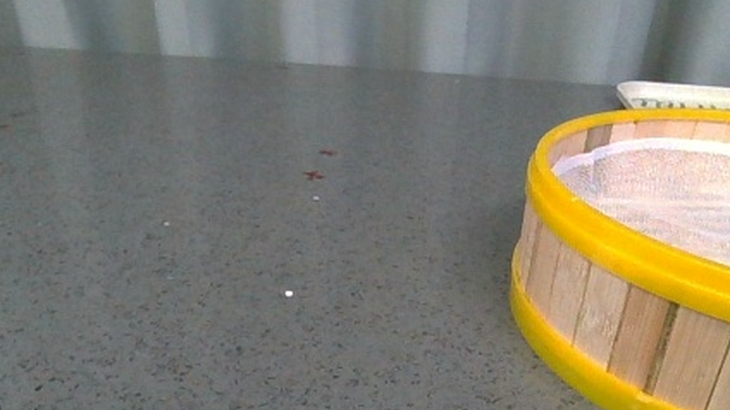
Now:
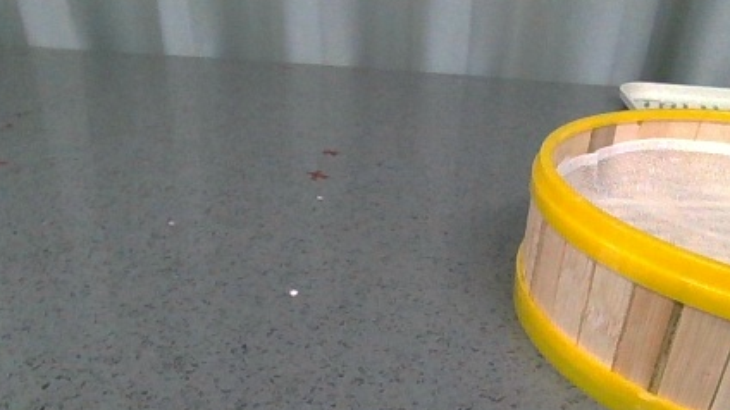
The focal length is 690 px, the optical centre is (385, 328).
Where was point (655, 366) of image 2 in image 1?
[650, 366]
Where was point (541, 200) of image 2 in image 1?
[536, 200]
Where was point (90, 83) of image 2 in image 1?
[86, 83]
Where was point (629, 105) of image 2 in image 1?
[626, 105]
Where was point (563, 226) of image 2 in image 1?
[559, 226]
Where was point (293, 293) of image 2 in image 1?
[288, 294]
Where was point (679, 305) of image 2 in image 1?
[674, 306]
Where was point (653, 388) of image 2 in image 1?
[648, 389]
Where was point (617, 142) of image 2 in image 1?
[613, 141]
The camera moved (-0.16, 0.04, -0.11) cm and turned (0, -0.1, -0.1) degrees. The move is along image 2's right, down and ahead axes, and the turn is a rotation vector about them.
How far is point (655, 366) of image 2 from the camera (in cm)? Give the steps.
In image 1: (650, 366)
Lens distortion: small
Corrected for the turn = (650, 366) rotated by (0, 0.1, 0.1) degrees = (651, 366)
Parallax in x = 651 - 655 = -4 px, too small to triangulate
Depth ≈ 23.6 cm
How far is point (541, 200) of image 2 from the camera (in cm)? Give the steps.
In image 1: (536, 200)
Lens distortion: small
Corrected for the turn = (536, 200) rotated by (0, 0.1, 0.1) degrees = (537, 200)
Parallax in x = 537 - 541 = -4 px, too small to triangulate
Depth ≈ 27.6 cm
